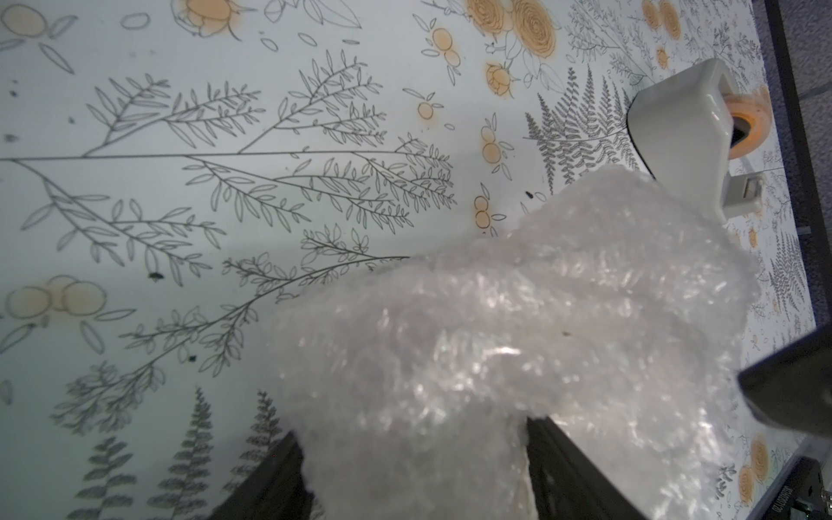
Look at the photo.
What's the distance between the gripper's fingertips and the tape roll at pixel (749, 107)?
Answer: 0.285m.
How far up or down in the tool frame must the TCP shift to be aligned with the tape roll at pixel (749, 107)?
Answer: 0.085m up.
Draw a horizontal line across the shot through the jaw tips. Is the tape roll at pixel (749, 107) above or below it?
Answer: Above.
